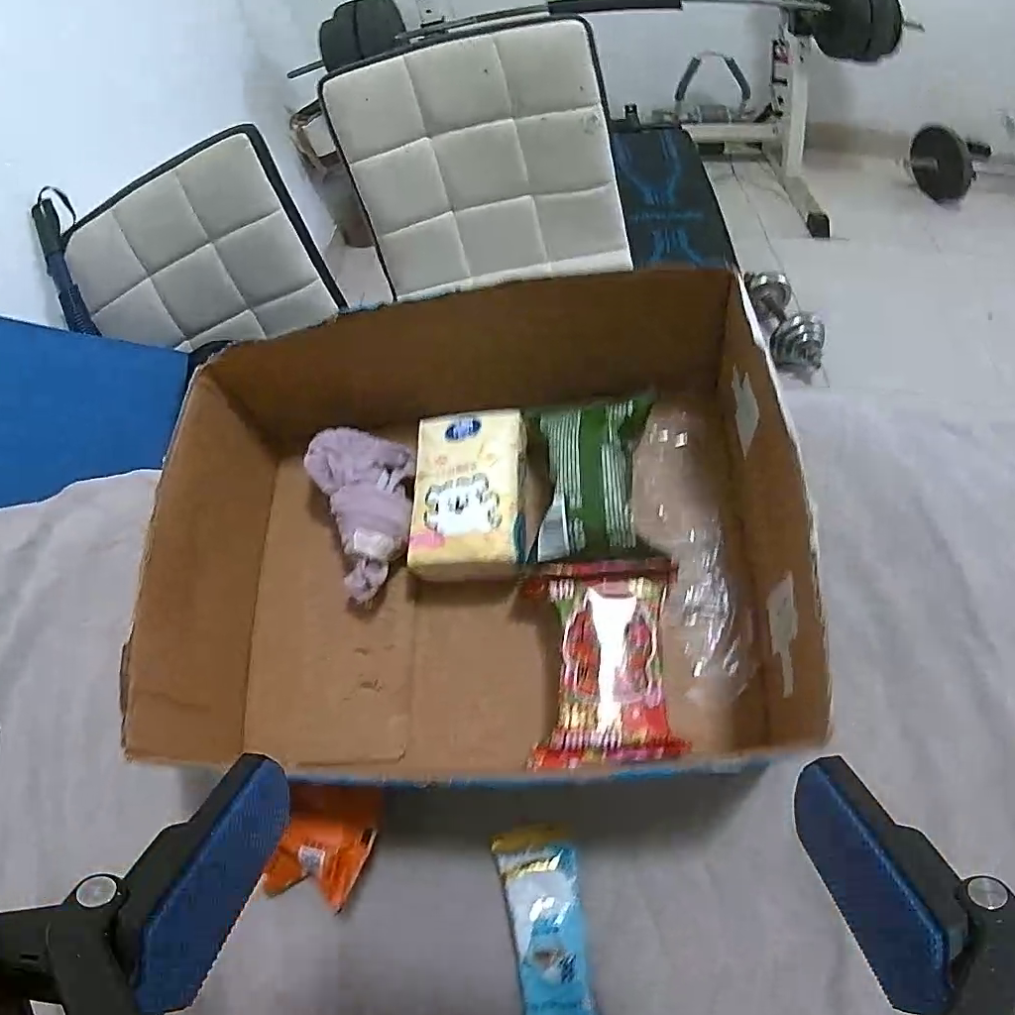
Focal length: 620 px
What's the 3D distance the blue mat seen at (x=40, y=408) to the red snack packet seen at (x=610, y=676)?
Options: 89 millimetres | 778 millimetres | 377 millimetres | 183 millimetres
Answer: 778 millimetres
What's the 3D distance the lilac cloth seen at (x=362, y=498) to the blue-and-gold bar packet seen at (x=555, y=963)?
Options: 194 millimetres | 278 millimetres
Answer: 278 millimetres
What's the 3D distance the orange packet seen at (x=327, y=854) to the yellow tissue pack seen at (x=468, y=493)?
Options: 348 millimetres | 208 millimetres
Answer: 208 millimetres
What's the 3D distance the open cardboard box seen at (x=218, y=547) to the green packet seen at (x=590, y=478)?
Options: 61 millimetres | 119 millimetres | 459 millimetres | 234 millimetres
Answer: 234 millimetres
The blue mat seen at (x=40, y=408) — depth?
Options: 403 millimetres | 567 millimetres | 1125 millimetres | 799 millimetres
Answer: 567 millimetres
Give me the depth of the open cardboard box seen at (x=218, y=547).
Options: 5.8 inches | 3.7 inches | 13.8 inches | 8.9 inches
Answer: 13.8 inches
